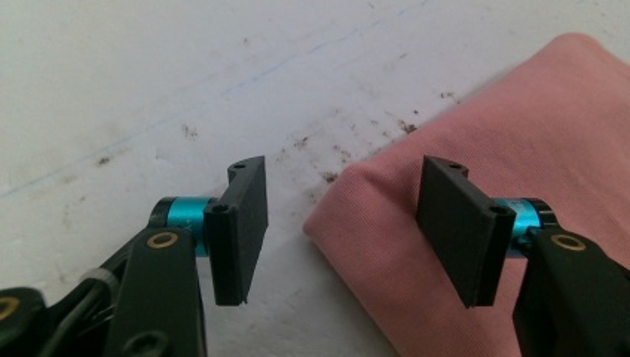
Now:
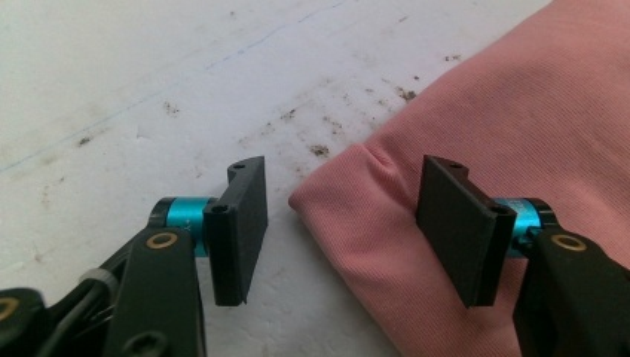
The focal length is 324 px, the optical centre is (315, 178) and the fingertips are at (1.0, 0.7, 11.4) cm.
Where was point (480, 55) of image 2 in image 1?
[473, 96]
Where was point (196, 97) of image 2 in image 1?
[214, 121]
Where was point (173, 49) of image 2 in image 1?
[189, 72]
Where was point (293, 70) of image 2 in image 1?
[305, 99]
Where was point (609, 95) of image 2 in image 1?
[590, 138]
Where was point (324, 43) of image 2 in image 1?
[333, 75]
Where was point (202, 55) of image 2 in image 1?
[218, 80]
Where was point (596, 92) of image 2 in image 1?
[580, 134]
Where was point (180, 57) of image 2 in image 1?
[197, 80]
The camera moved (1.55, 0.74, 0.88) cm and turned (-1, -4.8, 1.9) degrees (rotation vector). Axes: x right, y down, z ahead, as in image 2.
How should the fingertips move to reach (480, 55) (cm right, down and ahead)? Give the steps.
Same point in image 1: (473, 96)
Lens distortion: small
Corrected for the turn = (473, 96) rotated by (1, 4.8, -1.9) degrees = (506, 80)
Parallax in x = 506 − 480 = 26 px
Pixels from centre = 506 − 315 = 191 px
Depth = (focal length × move right − pixels from centre × move ahead) / parallax = (324 × 1.55 − 191 × 0.88) / 26 = (502.2 − 168.08) / 26 = 334.12 / 26 = 12.9 cm
Right of the camera = (x − centre x) × depth / focal length = (480 − 315) × 12.9 / 324 = 6.6 cm
Down from the camera = (y − centre y) × depth / focal length = (55 − 178) × 12.9 / 324 = -4.9 cm
Offset = (right, down, depth) − fingertips = (6.6, -4.9, 12.9) − (1.0, 0.7, 11.4) = (5.6, -5.6, 1.5) cm
Between the fingers? no
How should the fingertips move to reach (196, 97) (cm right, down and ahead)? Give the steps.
Same point in image 1: (214, 121)
Lens distortion: small
Corrected for the turn = (214, 121) rotated by (1, 4.8, -1.9) degrees = (241, 119)
Parallax in x = 241 − 196 = 45 px
Pixels from centre = 241 − 315 = -74 px
Depth = (focal length × move right − pixels from centre × move ahead) / parallax = (324 × 1.55 − (-74) × 0.88) / 45 = (502.2 − (-65.12)) / 45 = 567.32 / 45 = 12.6 cm
Right of the camera = (x − centre x) × depth / focal length = (196 − 315) × 12.6 / 324 = -4.6 cm
Down from the camera = (y − centre y) × depth / focal length = (97 − 178) × 12.6 / 324 = -3.1 cm
Offset = (right, down, depth) − fingertips = (-4.6, -3.1, 12.6) − (1.0, 0.7, 11.4) = (-5.6, -3.8, 1.2) cm
Between the fingers? no
